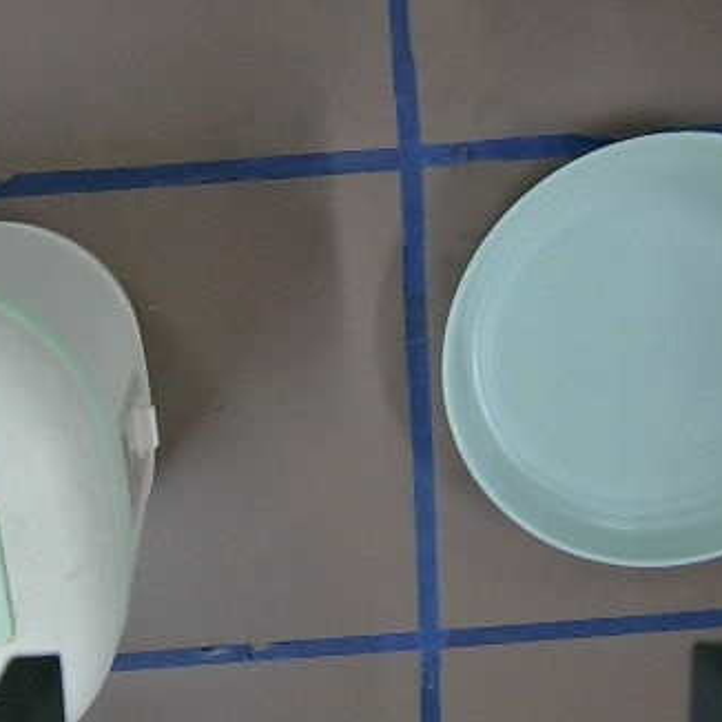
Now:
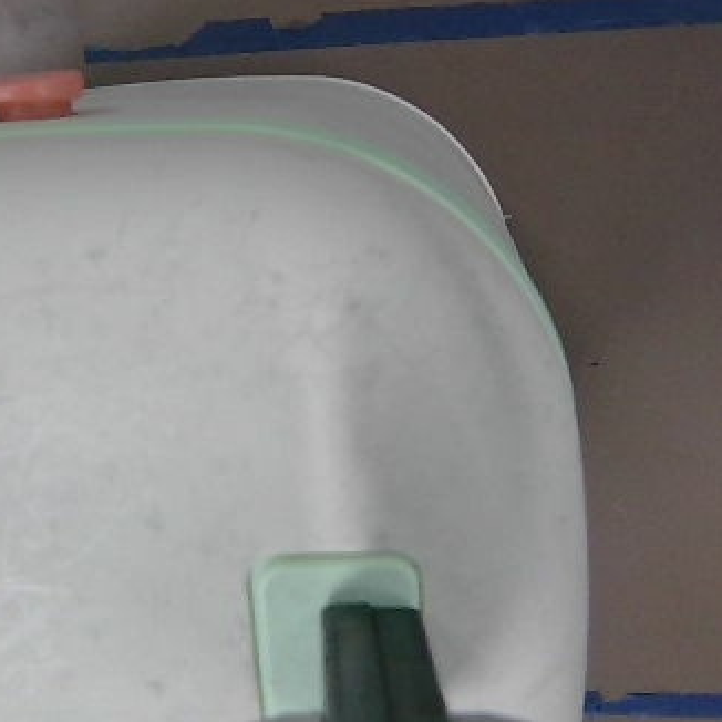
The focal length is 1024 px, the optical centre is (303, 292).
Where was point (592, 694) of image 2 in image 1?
[244, 647]
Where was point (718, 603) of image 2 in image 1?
[322, 571]
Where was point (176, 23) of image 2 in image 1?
out of view
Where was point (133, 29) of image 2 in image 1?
out of view
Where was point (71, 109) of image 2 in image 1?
out of view
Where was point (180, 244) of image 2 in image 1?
out of view
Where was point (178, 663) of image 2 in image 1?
out of view
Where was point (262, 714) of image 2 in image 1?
out of view
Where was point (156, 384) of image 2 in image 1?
out of view
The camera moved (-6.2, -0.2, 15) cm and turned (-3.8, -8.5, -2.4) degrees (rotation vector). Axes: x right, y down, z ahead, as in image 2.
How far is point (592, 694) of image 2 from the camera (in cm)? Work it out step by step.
In image 1: (244, 647)
Lens distortion: small
Corrected for the turn = (244, 647) rotated by (3.8, 8.5, 2.4) degrees = (383, 573)
Shift in x = 383 - 592 = -209 px
Pixels from centre = 383 - 303 = 80 px
Depth = (focal length * move right - pixels from centre * move ahead) / shift = (1024 * (-6.2) - 80 * 15) / (-209) = (-6348.8 - 1200) / (-209) = -7548.8 / (-209) = 36.1 cm
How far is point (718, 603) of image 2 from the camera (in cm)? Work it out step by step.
In image 1: (322, 571)
Lens distortion: small
Corrected for the turn = (322, 571) rotated by (3.8, 8.5, 2.4) degrees = (464, 506)
Shift in x = 464 - 718 = -254 px
Pixels from centre = 464 - 303 = 161 px
Depth = (focal length * move right - pixels from centre * move ahead) / shift = (1024 * (-6.2) - 161 * 15) / (-254) = (-6348.8 - 2415) / (-254) = -8763.8 / (-254) = 34.5 cm
